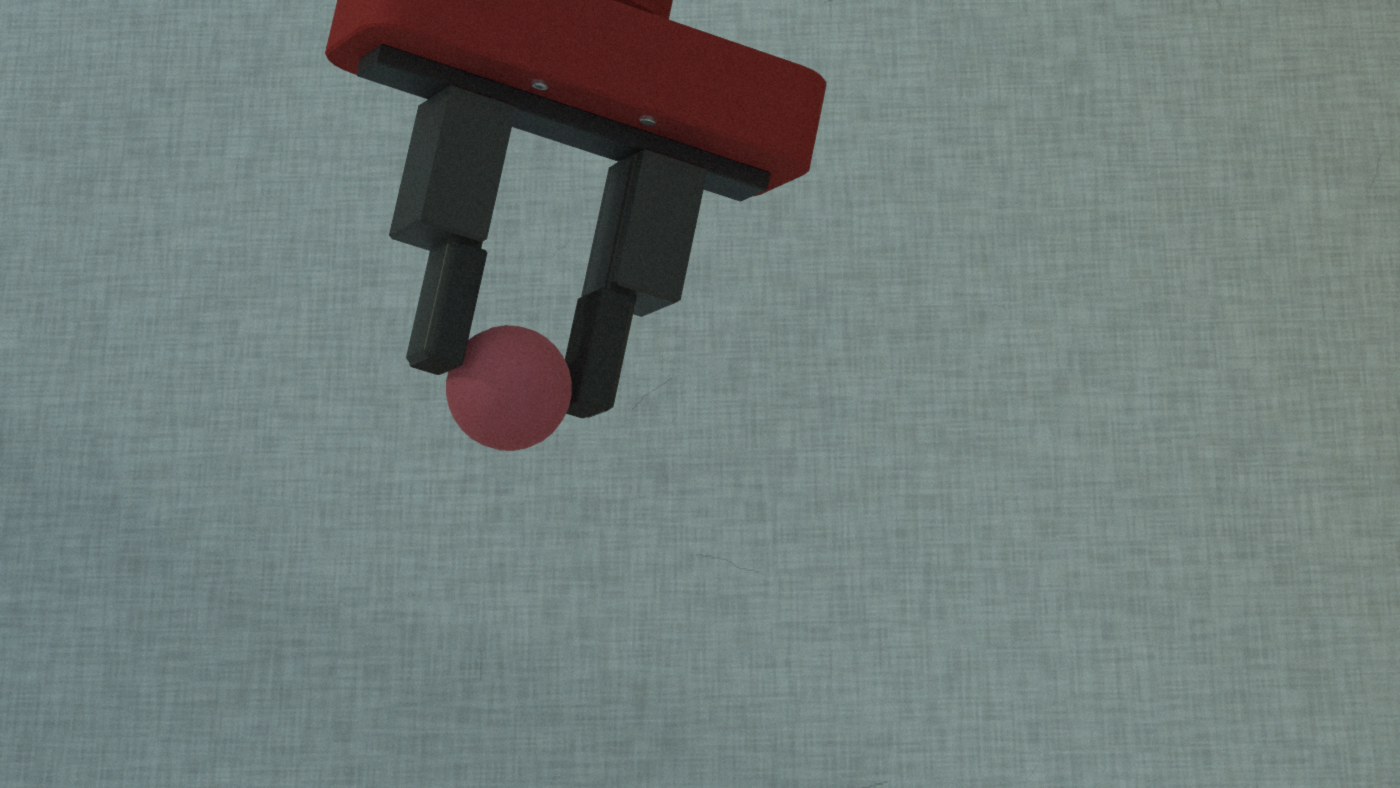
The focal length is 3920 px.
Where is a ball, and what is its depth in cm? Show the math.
Pixel: (509, 388)
Opposite edges: (476, 440), (543, 336)
Size in pixels = √((543 - 476)² + (440 - 336)²) = 124 px
Actual size ≈ 3.5 cm
Distance = focal length × actual size / size in pixels = 3920 × 3.5 / 124 = 110.6 cm
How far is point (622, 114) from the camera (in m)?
1.122
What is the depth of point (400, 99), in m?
1.399
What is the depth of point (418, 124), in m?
1.123
